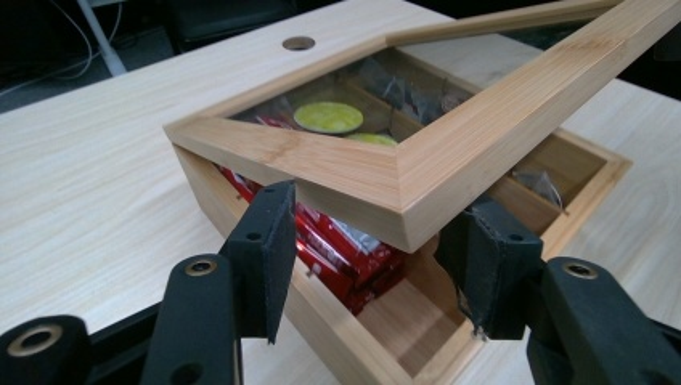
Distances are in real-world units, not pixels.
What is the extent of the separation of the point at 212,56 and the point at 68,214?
291 millimetres

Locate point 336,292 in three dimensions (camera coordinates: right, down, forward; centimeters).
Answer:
(-0.1, 5.4, 18.7)

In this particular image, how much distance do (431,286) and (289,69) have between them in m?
0.348

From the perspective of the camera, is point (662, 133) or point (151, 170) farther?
point (662, 133)

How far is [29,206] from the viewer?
0.307 metres

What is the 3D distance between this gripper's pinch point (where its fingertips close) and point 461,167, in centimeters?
4.0

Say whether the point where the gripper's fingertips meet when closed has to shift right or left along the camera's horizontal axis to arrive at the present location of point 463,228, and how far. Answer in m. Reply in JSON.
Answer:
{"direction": "right", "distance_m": 0.018}

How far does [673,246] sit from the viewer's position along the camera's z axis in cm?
27.8

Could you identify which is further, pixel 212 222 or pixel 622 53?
pixel 212 222

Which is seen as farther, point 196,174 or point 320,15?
point 320,15

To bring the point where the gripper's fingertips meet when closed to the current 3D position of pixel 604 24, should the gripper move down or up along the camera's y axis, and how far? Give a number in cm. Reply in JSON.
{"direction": "up", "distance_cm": 8.6}

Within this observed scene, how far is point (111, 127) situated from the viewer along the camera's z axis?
38.3 centimetres

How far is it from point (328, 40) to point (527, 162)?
361 mm

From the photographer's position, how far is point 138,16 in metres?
1.948

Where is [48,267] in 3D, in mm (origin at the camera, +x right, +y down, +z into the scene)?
(-223, 58, 265)

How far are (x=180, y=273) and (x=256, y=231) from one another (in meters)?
0.017

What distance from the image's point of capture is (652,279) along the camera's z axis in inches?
10.15

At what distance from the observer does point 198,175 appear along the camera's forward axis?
229mm

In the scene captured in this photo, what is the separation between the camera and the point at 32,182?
32.7 cm

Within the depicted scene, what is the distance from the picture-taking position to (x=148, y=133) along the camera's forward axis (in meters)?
0.375

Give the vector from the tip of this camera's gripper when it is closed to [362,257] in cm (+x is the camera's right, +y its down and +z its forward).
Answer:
(0.3, 3.1, 8.7)

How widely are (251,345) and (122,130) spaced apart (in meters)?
0.290

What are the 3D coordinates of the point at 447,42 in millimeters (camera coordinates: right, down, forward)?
(87, -120, 278)

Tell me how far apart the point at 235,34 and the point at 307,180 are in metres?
1.161

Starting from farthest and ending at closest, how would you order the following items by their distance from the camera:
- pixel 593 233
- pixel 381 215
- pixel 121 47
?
1. pixel 121 47
2. pixel 593 233
3. pixel 381 215

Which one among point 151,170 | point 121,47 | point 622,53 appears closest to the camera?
point 622,53

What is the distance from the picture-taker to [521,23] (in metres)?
0.226
